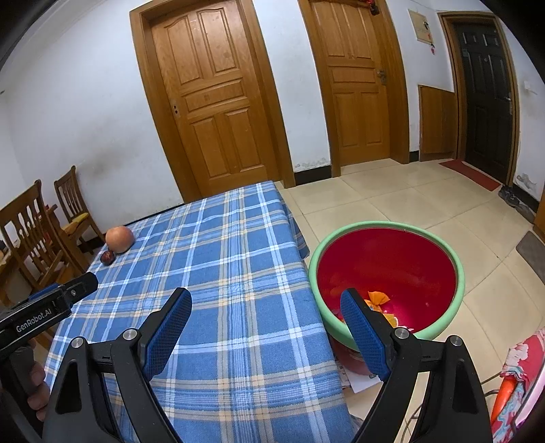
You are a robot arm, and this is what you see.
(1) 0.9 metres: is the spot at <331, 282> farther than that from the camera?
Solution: no
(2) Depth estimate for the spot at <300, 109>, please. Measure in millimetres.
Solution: around 1423 millimetres
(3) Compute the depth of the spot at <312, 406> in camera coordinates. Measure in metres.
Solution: around 0.140 metres
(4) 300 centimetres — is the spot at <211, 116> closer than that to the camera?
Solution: yes
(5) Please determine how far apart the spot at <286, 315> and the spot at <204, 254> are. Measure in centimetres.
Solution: around 19.5 centimetres
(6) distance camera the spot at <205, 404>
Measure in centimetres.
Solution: around 15.5 centimetres
